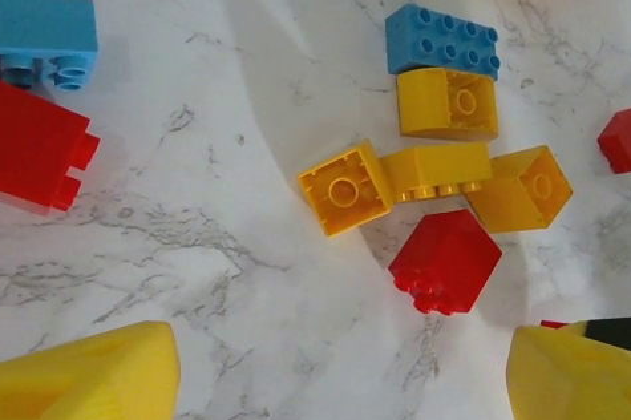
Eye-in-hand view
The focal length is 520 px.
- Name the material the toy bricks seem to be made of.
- Hard, shiny plastic
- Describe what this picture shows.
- Several red, yellow and blue toy building bricks lie scattered on a white marble-patterned surface, with yellow gripper fingers at the bottom edge.
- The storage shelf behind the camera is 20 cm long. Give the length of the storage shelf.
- The storage shelf is 20 cm long.
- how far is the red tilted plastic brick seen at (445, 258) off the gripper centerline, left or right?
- 4.6 centimeters to the right.
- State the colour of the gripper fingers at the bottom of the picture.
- The gripper fingers are yellow.
